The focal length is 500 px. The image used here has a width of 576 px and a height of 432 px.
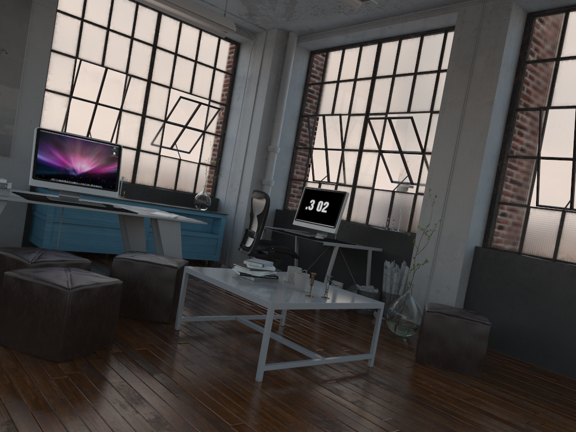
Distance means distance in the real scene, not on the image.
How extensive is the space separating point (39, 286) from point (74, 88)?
13.3 ft

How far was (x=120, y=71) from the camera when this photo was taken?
6.06m

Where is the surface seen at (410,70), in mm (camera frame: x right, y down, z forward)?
(1413, -1838, 5733)

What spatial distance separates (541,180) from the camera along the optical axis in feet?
15.1

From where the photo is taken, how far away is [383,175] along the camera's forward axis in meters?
36.4

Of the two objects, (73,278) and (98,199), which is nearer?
(73,278)

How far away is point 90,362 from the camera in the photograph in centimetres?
259

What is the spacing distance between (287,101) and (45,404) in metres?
5.53

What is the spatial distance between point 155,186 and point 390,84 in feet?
10.9

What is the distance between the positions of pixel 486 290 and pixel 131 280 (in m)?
3.17

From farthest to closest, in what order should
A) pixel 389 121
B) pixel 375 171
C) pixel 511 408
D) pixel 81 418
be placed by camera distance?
pixel 375 171, pixel 389 121, pixel 511 408, pixel 81 418

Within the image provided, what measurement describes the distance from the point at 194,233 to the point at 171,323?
290 centimetres

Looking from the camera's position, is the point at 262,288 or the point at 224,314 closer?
the point at 262,288

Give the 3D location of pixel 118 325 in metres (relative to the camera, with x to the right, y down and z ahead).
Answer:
(-1.13, 0.64, 3.33)

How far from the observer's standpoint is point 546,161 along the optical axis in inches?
178

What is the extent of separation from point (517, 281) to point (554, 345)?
0.60 m

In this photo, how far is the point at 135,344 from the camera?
2.99 m

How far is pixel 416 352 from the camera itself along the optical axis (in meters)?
3.75

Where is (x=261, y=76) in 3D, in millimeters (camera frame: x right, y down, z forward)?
(-355, -2083, 6759)

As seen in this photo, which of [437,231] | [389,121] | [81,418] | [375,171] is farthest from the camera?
[375,171]

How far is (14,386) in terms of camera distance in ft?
7.11

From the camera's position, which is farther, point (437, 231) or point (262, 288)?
point (437, 231)

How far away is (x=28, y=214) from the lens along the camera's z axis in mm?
5635
